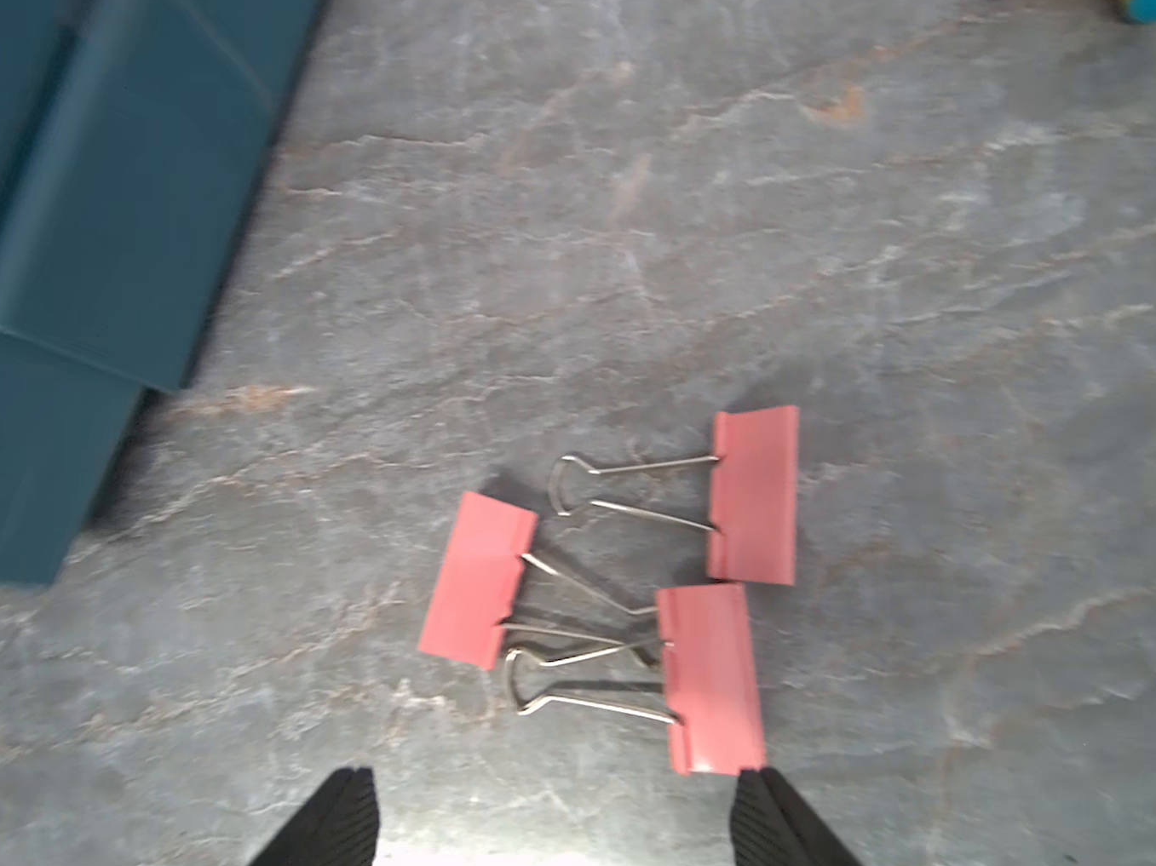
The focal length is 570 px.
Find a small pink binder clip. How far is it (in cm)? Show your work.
Position in the image: (757, 438)
Opposite edges: (548, 489), (795, 495)
Size in pixels = √((795 - 548)² + (495 - 489)²) = 247 px
Real size ≈ 8.0 cm
Distance from the camera = focal length × real size / size in pixels = 570 × 8.0 / 247 = 18.5 cm
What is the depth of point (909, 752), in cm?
17.2
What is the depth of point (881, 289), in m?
0.193
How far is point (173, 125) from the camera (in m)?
0.199
